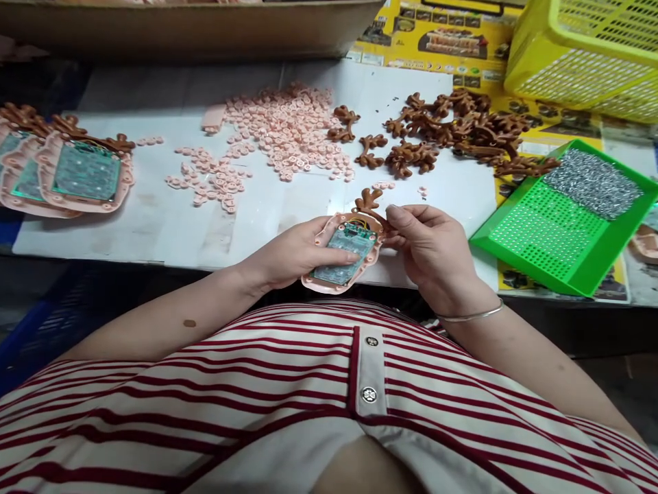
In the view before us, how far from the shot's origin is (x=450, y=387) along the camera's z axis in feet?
0.538

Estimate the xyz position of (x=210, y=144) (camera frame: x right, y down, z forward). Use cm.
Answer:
(-16.0, -18.2, 28.5)

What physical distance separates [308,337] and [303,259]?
0.292 ft

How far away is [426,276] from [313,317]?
0.122 m

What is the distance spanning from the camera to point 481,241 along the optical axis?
0.969ft

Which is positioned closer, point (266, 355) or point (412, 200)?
point (266, 355)

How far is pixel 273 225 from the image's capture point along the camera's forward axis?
276mm

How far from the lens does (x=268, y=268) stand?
0.191m

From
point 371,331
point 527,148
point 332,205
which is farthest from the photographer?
point 527,148

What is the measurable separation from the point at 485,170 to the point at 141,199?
18.66 inches

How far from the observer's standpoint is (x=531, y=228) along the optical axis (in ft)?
1.013

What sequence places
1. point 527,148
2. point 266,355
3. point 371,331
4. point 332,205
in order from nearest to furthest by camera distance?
1. point 266,355
2. point 371,331
3. point 332,205
4. point 527,148

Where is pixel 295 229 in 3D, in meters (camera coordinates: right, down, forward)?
(-0.033, -0.022, 0.213)

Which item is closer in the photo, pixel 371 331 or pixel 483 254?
pixel 371 331

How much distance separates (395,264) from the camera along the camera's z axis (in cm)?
28.5

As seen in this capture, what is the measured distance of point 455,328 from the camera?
0.726 feet

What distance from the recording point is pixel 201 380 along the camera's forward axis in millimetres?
137

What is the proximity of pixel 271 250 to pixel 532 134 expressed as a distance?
1.545 feet

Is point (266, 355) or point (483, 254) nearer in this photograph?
point (266, 355)

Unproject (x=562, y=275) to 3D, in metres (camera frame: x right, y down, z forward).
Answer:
(0.308, 0.049, 0.303)

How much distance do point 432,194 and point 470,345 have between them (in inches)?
9.45

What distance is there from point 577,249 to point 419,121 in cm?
32.0

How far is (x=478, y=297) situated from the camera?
20.3 cm
